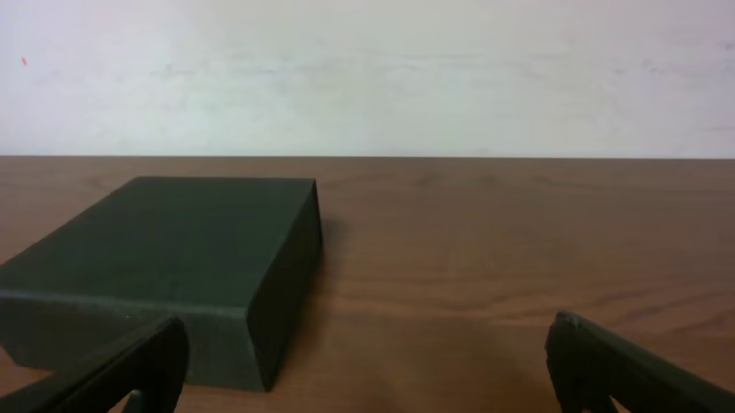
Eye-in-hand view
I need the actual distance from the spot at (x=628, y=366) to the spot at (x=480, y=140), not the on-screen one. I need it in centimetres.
55.9
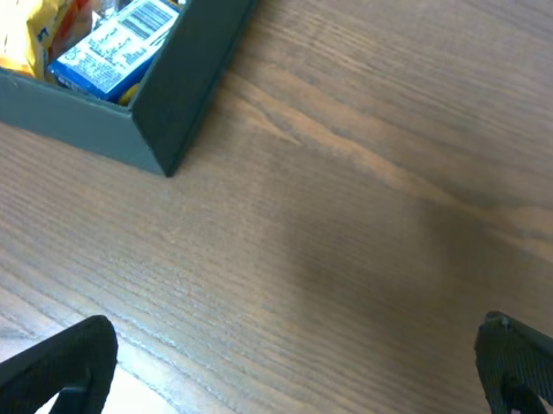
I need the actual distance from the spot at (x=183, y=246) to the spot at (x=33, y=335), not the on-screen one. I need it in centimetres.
9.4
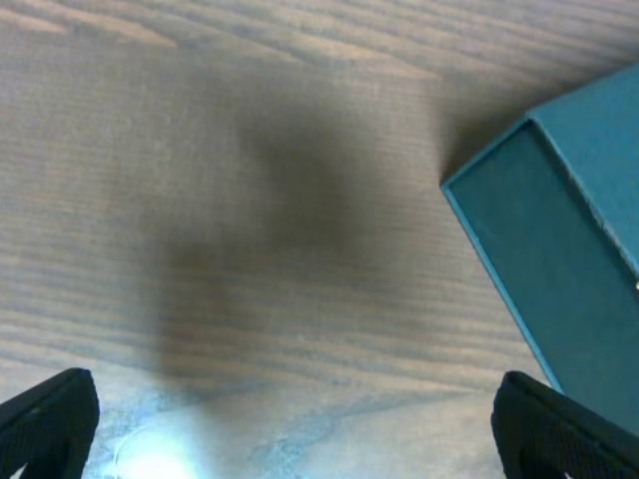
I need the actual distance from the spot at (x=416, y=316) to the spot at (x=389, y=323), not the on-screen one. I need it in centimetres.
1.5
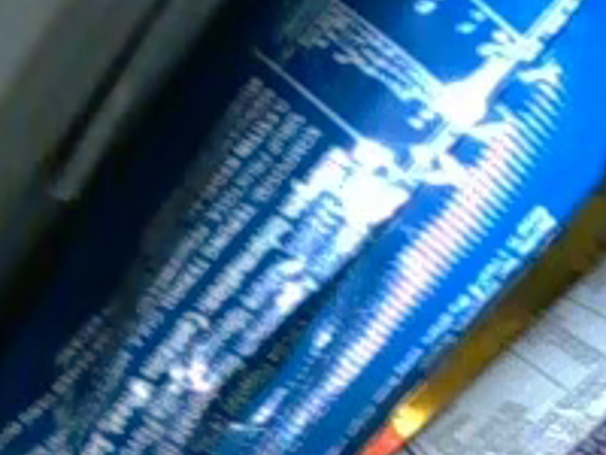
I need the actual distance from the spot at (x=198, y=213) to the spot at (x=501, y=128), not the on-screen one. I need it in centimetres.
3.0
